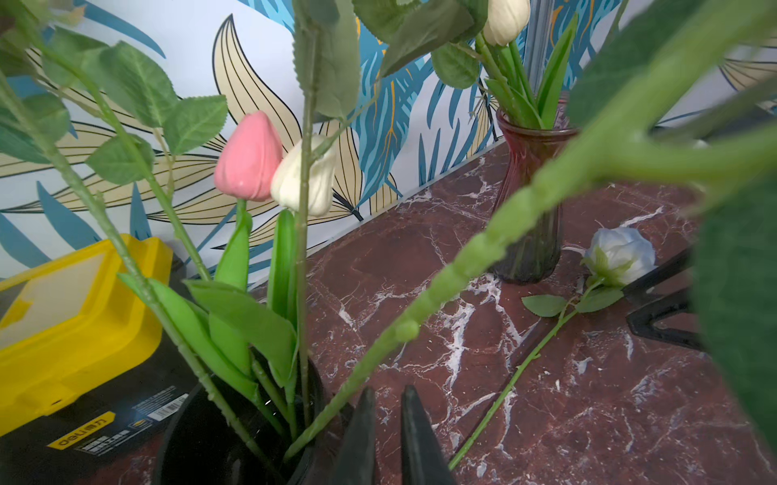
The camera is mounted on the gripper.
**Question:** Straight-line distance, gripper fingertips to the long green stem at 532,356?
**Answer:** 0.296 metres

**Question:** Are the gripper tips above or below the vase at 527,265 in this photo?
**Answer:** below

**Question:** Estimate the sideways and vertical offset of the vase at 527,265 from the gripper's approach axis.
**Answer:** right 0.188 metres, then down 0.104 metres

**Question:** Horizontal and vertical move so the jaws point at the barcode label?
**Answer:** left 0.259 metres, then down 0.214 metres

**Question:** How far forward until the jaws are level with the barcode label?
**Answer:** 0.131 metres

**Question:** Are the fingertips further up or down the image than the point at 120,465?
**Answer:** up

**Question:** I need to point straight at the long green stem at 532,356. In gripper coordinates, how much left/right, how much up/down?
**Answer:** right 0.172 metres, then down 0.172 metres

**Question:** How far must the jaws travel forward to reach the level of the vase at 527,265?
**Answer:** 0.251 metres

